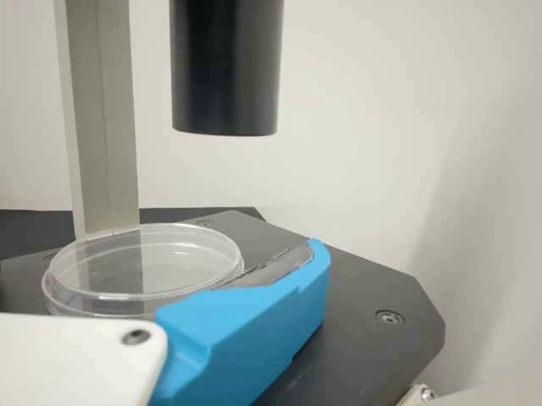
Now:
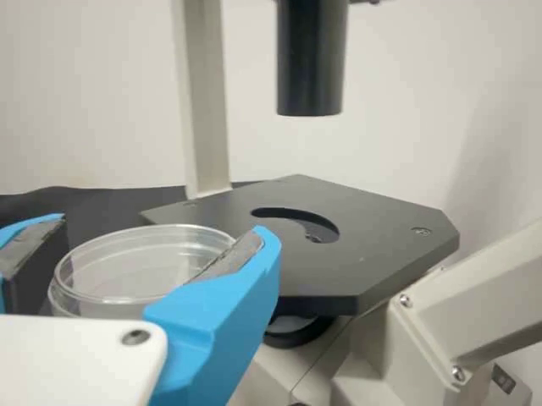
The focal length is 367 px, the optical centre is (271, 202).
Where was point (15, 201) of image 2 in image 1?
out of view
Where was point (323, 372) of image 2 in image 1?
out of view
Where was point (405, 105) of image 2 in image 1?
[380, 75]
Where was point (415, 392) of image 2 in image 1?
out of view
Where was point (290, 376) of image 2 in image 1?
out of view
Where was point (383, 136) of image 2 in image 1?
[354, 111]
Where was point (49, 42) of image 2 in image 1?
out of view
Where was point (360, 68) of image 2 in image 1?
[331, 29]
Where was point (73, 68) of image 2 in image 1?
out of view
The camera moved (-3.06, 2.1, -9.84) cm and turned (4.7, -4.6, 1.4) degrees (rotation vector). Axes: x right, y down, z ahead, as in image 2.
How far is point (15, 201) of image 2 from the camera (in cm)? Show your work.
In image 1: out of view, so can't triangulate
Depth by eye ≈ 78.1 cm
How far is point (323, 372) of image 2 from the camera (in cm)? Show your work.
In image 1: out of view, so can't triangulate
Depth by eye ≈ 24.0 cm
